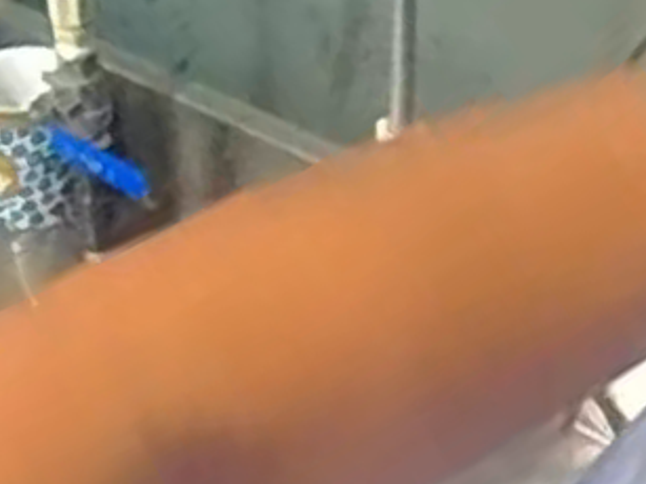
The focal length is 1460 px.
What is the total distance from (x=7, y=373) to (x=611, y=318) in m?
0.129

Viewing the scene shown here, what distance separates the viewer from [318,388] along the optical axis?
0.961 ft

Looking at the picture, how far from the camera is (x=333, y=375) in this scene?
294 mm

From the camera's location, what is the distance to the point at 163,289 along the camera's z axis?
11.28 inches

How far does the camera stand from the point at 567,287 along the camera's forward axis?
0.307m

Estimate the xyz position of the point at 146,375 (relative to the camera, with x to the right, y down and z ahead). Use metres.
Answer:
(-0.034, 0.025, 0.277)

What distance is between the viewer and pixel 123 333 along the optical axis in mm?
278

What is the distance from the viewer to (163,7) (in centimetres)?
107.6

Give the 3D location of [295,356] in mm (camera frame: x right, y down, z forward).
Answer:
(-6, 23, 292)

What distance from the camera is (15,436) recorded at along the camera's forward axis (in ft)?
0.858

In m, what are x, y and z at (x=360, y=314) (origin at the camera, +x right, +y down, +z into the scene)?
(0.008, 0.015, 0.296)

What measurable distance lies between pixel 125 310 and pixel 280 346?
1.27 inches

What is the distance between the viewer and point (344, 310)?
11.62 inches

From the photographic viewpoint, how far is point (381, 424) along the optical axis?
30.1 cm
